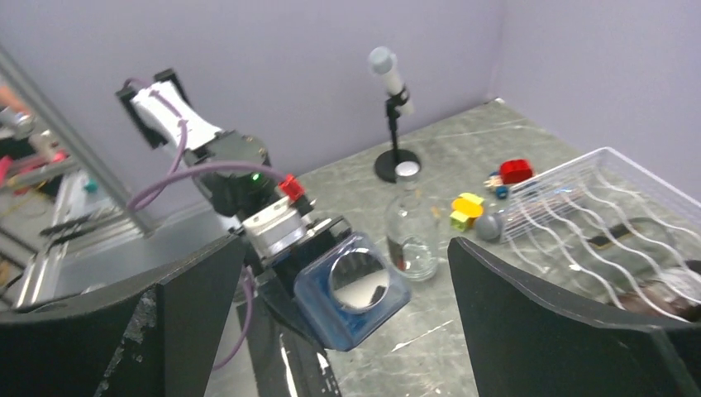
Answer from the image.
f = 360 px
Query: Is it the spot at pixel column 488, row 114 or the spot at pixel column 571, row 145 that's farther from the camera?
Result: spot at pixel column 488, row 114
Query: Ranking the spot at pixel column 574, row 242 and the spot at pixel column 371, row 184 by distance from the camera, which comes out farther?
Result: spot at pixel column 371, row 184
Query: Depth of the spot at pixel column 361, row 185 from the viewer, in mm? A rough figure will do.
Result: 872
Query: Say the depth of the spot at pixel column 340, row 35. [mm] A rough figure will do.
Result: 790
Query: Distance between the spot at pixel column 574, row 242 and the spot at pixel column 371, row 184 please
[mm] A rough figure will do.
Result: 440
